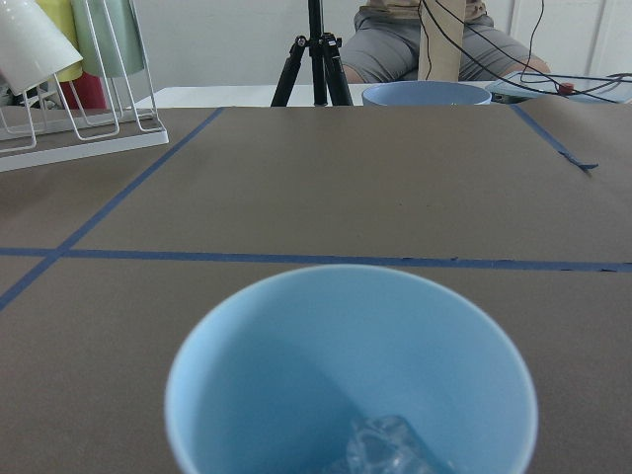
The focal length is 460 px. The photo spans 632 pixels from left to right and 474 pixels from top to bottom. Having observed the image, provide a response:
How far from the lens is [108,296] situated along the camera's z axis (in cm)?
27.6

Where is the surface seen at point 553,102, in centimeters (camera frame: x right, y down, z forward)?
(31.7, -18.3, 61.2)

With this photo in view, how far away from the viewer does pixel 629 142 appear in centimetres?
47.0

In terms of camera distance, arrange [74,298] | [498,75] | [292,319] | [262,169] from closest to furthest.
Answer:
[292,319]
[74,298]
[262,169]
[498,75]

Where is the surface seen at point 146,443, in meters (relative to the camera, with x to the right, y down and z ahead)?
(-0.070, 0.084, 0.188)

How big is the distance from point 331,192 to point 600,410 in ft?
0.837

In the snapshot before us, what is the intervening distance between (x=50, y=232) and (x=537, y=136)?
47.9 cm

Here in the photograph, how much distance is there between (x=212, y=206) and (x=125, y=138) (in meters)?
0.199

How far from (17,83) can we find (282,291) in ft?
1.437

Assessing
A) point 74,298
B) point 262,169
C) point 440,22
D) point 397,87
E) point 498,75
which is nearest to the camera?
point 74,298

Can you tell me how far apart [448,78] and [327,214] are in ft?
3.095

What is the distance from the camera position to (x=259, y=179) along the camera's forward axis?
1.395 ft

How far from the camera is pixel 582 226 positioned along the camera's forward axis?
12.81 inches

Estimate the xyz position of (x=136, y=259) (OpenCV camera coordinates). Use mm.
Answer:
(-122, 14, 313)

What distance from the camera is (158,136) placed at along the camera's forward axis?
523mm

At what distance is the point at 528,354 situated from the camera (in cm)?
22.2

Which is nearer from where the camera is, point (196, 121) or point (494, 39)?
point (196, 121)

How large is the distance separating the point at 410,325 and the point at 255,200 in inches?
10.52

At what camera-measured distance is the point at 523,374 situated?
4.36 inches

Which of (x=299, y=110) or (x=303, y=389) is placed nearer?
(x=303, y=389)

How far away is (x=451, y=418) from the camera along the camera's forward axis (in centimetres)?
13.2

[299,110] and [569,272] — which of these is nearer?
[569,272]

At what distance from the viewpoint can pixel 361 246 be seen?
31.5 centimetres
